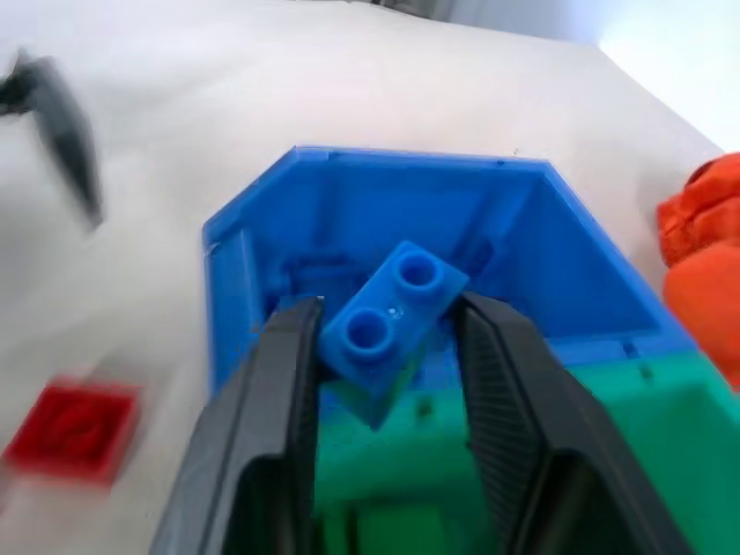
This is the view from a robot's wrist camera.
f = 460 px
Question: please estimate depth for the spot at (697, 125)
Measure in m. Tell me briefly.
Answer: Seen from the camera, the spot at (697, 125) lies at a depth of 0.597 meters.

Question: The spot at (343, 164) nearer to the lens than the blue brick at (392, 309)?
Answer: no

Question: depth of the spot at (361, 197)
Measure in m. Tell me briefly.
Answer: The camera is separated from the spot at (361, 197) by 0.215 meters.

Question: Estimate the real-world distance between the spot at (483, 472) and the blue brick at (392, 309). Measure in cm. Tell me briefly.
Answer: Between the spot at (483, 472) and the blue brick at (392, 309), the distance is 3.3 centimeters.

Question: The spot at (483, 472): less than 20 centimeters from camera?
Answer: yes

